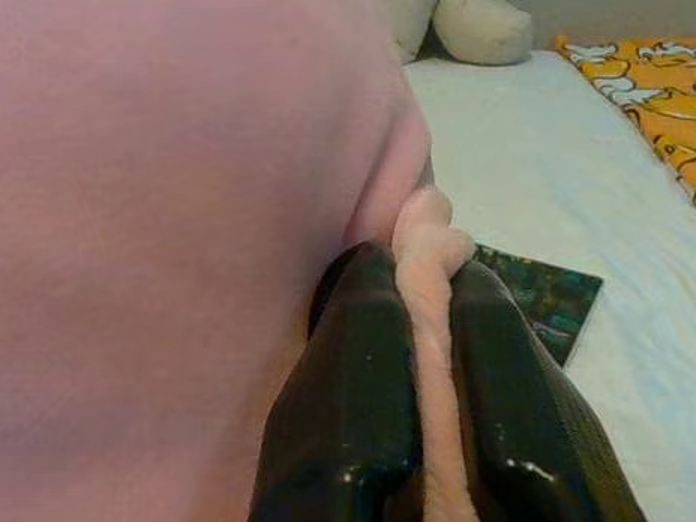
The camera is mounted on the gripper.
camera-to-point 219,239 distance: 83 millimeters
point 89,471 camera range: 79 millimeters
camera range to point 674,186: 711 millimeters
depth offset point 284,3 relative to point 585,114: -854 millimeters
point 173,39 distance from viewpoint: 79 millimeters
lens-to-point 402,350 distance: 67 millimeters
